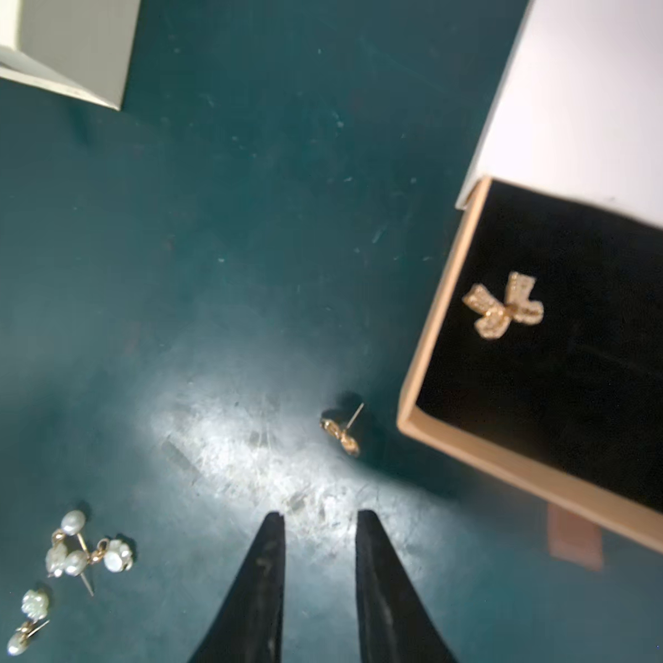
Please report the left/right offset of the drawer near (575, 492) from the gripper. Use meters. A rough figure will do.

right: 0.05

